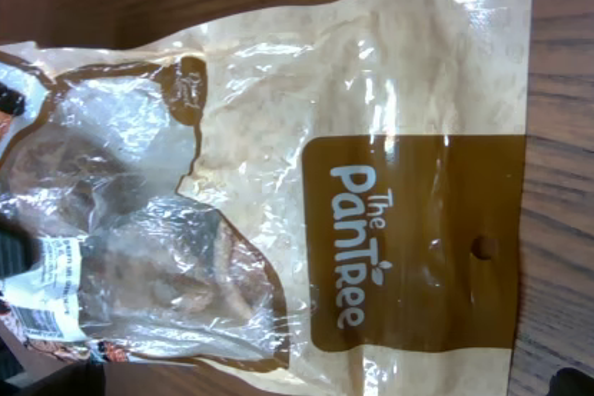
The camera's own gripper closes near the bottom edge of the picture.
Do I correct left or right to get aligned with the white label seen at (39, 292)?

left

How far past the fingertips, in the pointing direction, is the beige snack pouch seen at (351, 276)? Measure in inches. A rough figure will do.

3in

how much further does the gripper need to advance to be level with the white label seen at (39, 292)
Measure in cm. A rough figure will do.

9cm

